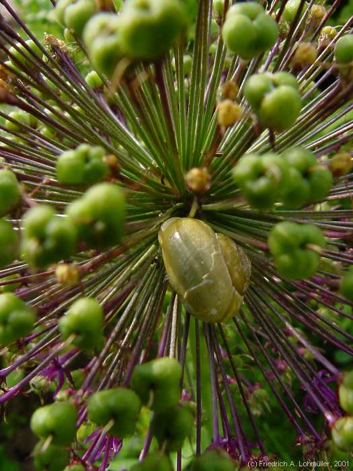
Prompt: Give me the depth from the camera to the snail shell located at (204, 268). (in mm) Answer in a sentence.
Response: The estimated depth of the snail shell located at (204, 268) from the camera is 130mm.

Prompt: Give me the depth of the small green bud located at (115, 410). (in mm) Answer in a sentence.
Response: The estimated depth of the small green bud located at (115, 410) from the camera is 112mm.

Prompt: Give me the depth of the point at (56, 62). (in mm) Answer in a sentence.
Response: The estimated depth of the point at (56, 62) from the camera is 162mm.

